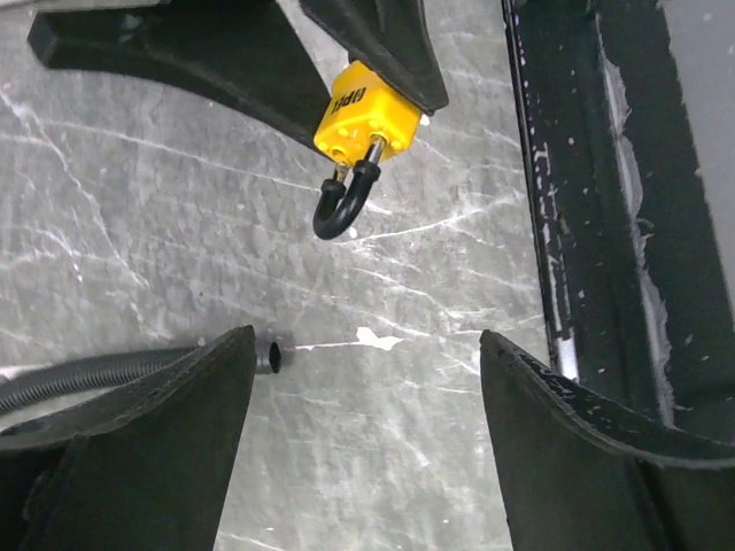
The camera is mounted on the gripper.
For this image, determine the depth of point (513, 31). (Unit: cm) approx. 39.8 cm
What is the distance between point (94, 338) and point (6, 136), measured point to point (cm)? approx. 21.2 cm
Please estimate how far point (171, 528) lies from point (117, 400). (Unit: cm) approx. 2.5 cm
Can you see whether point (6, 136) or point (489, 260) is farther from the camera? point (6, 136)
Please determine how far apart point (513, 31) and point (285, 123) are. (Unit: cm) approx. 28.0 cm
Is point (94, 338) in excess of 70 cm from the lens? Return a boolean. false
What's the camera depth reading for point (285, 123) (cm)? approx. 20.6 cm
